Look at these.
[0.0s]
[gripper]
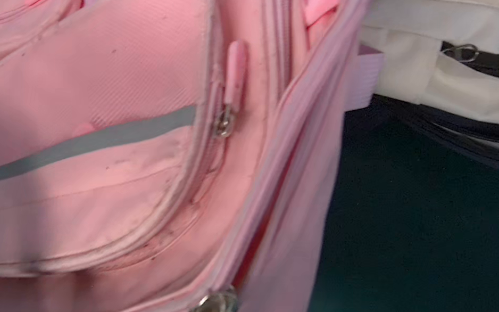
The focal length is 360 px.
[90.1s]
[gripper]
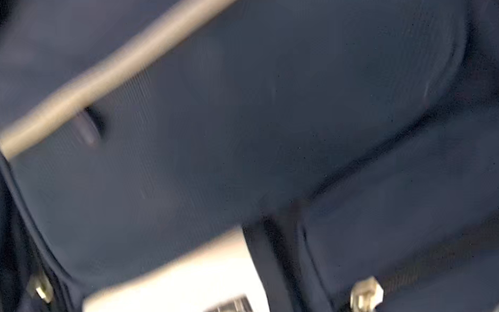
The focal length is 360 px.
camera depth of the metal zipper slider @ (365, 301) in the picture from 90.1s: 196 millimetres
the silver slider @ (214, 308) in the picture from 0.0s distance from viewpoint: 91 millimetres
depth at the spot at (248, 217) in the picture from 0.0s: 103 millimetres
